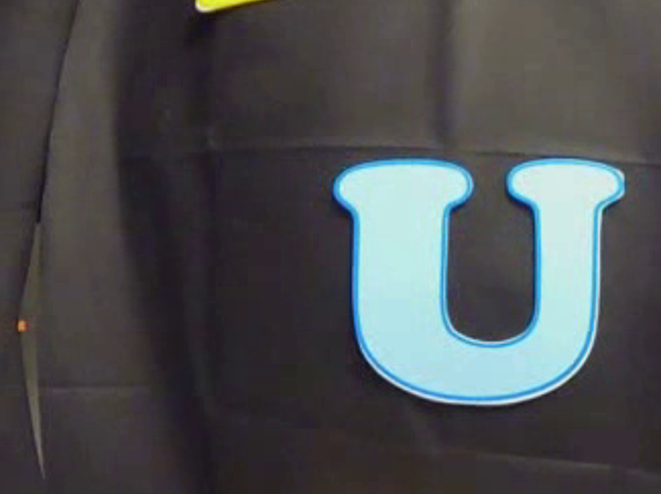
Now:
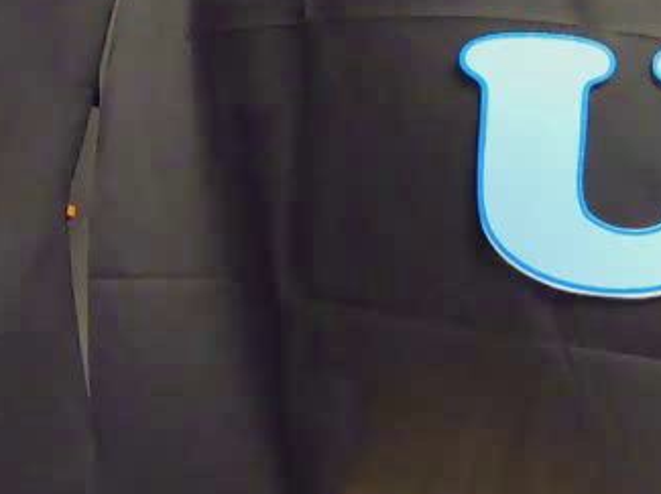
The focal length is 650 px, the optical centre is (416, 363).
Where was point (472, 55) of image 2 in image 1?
[345, 186]
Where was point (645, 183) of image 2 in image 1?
[504, 298]
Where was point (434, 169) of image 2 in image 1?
[318, 293]
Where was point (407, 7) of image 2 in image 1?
[291, 138]
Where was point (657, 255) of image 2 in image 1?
[517, 364]
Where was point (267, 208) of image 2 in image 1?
[187, 323]
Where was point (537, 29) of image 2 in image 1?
[403, 155]
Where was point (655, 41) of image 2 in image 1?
[511, 157]
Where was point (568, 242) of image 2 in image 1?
[436, 358]
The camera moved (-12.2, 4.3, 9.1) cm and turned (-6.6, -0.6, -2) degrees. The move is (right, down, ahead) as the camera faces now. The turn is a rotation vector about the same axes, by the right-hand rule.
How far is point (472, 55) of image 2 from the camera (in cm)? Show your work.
In image 1: (345, 186)
Lens distortion: too large to triangulate
Depth ≈ 61.1 cm
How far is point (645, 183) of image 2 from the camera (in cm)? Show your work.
In image 1: (504, 298)
Lens distortion: too large to triangulate
Depth ≈ 59.5 cm
